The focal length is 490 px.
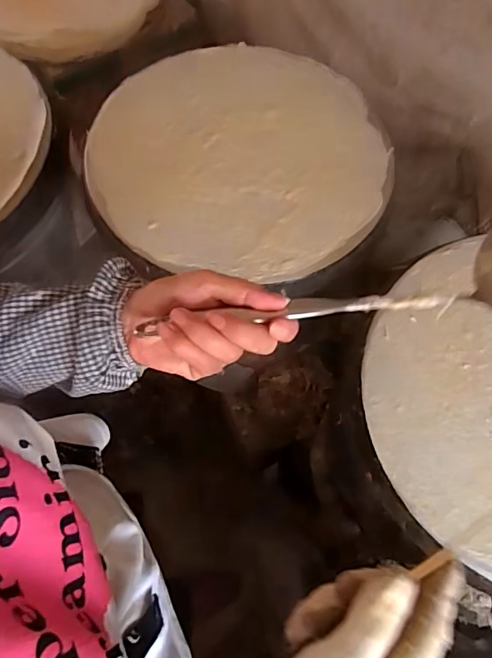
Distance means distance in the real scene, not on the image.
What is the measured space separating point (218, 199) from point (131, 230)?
0.114m

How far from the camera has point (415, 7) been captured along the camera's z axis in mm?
734

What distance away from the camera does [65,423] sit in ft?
1.852

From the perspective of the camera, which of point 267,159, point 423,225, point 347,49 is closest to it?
point 267,159

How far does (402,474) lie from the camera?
1.609 ft

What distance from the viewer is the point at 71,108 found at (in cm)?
100.5

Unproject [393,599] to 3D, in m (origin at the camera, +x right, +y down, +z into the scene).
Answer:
(0.087, 0.158, 0.285)

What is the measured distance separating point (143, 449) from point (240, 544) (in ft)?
1.216

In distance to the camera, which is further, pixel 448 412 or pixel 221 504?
pixel 221 504

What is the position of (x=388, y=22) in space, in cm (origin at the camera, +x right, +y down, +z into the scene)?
(23.4, -50.2, 80.0)

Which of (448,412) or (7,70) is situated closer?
(448,412)

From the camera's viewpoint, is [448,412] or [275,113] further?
[275,113]

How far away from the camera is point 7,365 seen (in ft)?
1.189

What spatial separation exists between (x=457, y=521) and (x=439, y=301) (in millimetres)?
237

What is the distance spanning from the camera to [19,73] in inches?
27.65

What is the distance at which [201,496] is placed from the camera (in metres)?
1.297

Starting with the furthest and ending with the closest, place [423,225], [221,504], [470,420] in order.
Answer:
[221,504]
[423,225]
[470,420]

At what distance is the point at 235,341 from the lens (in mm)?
324

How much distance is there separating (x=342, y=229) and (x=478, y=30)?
38.2cm

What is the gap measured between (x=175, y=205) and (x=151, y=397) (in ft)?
2.906

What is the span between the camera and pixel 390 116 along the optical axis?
0.924 meters

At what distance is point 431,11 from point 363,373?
57.0 cm

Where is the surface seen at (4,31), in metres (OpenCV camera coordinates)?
(-0.476, -0.584, 0.965)
